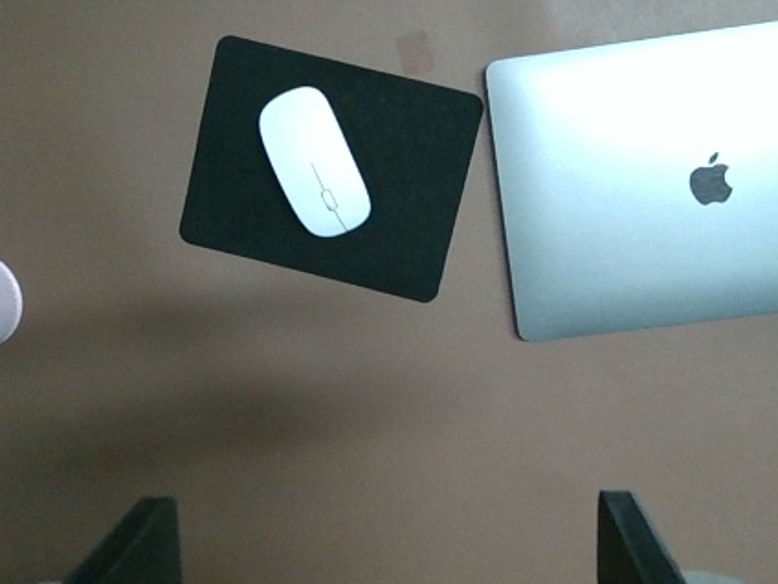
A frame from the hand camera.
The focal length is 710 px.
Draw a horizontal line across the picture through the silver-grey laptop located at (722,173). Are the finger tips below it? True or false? True.
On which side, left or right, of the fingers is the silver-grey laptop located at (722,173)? Right for the silver-grey laptop located at (722,173).
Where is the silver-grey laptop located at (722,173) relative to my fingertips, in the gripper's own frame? You'd move 21.8 cm right, 8.0 cm up and 36.2 cm forward.
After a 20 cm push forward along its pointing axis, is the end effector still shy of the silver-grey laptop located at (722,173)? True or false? True
